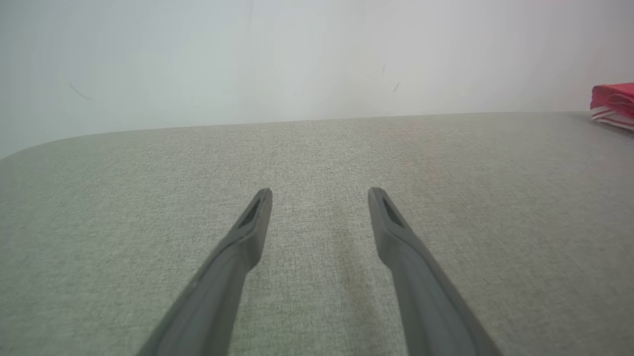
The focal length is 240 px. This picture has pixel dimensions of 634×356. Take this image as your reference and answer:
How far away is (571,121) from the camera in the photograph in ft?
1.101

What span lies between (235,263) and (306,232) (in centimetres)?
8.3

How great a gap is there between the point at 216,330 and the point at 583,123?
1.673ft

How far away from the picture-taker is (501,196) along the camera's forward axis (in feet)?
0.607

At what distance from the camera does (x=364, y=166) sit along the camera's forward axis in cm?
21.6

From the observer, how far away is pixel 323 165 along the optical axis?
21.8cm

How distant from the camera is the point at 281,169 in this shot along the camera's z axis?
21.3 cm

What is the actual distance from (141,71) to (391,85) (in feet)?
1.502

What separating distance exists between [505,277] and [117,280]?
8.59 inches

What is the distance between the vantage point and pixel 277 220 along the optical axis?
0.162 meters

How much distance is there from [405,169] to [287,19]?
345mm

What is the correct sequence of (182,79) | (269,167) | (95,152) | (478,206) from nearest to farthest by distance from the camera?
1. (478,206)
2. (269,167)
3. (95,152)
4. (182,79)

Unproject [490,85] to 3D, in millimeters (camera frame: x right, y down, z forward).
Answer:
(375, -225, 510)

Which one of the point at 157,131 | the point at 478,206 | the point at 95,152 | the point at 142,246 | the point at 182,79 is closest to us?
the point at 142,246

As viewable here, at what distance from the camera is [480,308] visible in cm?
11.9

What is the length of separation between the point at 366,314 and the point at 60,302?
0.162 m

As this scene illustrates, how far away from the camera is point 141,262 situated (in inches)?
5.42

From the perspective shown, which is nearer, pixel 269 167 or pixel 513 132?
pixel 269 167

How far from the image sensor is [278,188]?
0.191 metres

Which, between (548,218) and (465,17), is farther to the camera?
(465,17)

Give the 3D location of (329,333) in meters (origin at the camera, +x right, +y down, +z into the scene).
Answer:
(0.005, 0.067, 0.110)

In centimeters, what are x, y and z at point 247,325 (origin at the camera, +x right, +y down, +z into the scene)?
(-3.3, 6.5, 11.2)

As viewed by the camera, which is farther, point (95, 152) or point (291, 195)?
point (95, 152)
